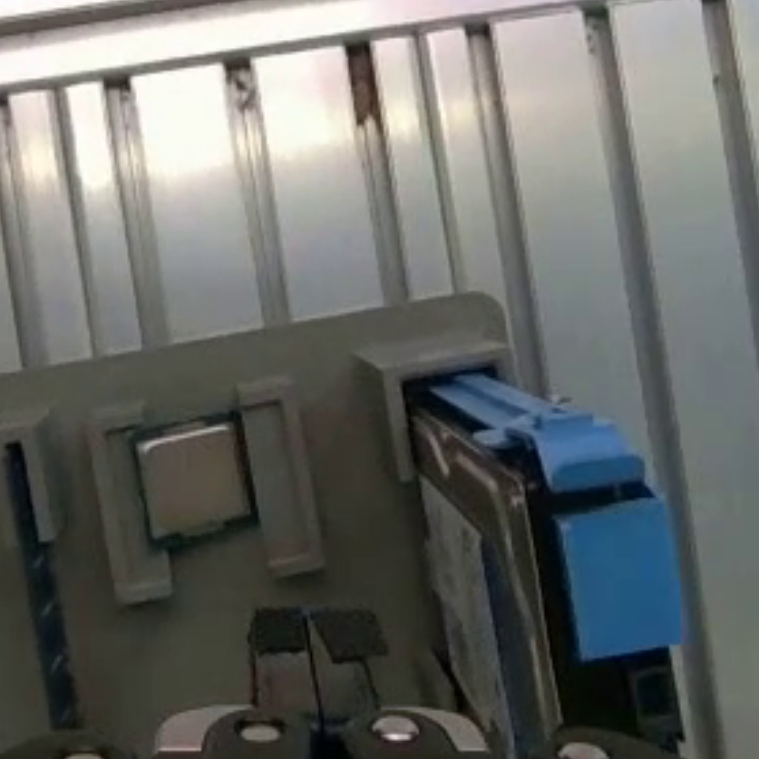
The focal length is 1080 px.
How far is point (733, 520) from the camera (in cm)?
35.3
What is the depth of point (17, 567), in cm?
33.2
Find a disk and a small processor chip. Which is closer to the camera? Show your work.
Disk: pixel (578, 518), depth ≈ 19.2 cm
Small processor chip: pixel (183, 480), depth ≈ 33.2 cm
Depths: 19.2 < 33.2
Answer: disk
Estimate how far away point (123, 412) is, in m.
0.333
